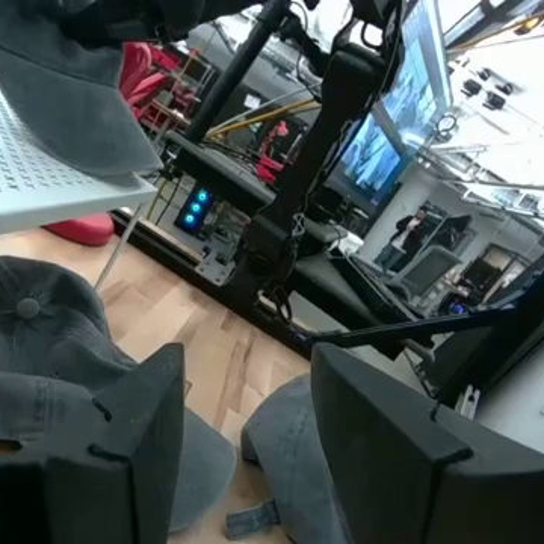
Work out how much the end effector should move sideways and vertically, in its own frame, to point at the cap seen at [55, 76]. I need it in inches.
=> left: 4.7in / up: 2.8in
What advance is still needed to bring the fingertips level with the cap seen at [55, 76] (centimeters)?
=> 28.4cm
